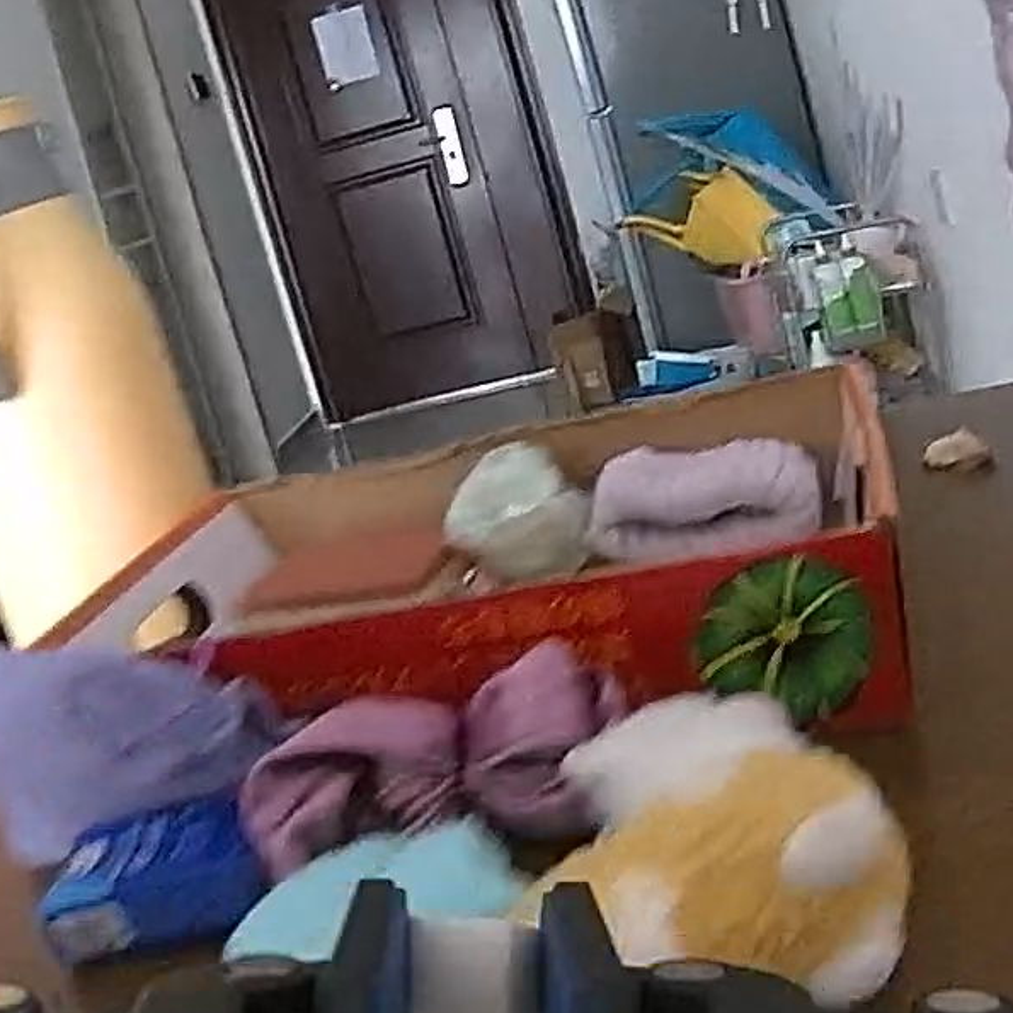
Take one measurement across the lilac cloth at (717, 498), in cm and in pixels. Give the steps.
Actual span ≈ 10.3 cm
Edge pixels: (593, 509), (823, 490)
Span in the image = √((823 - 593)² + (509 - 490)²) = 231 px
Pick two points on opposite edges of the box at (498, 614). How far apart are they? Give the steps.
Actual span ≈ 23.3 cm
Edge pixels: (211, 669), (897, 539)
Span in the image = √((897 - 211)² + (669 - 539)²) = 698 px
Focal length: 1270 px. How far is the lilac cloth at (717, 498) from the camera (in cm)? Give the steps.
Depth = focal length × actual span / span in the image = 1270 × 10.3 / 231 = 56.6 cm
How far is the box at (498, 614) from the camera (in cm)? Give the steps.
Depth = focal length × actual span / span in the image = 1270 × 23.3 / 698 = 42.4 cm
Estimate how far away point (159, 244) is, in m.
4.210
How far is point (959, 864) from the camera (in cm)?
32.2
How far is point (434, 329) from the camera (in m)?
4.998
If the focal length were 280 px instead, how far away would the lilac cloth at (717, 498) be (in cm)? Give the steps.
Depth = focal length × actual span / span in the image = 280 × 10.3 / 231 = 12.5 cm
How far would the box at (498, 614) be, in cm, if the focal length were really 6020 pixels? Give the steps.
Depth = focal length × actual span / span in the image = 6020 × 23.3 / 698 = 201.0 cm
